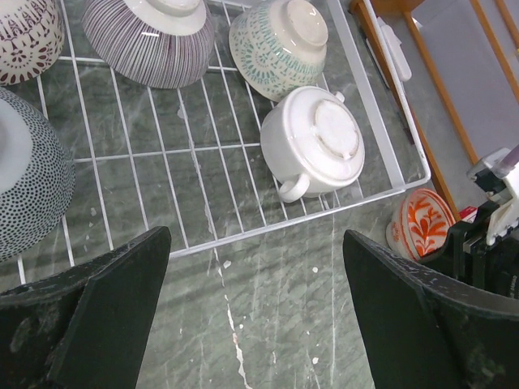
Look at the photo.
State whether the fingertips appear to the right or left of the striped bowl at 156,58 in the image. right
Is the green patterned bowl at 278,38 on the right-hand or left-hand side of the striped bowl at 156,58 in this picture? right
Assuming the fingertips can cover 30 centimetres in a straight line, is the handle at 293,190 too far for them to reach? No
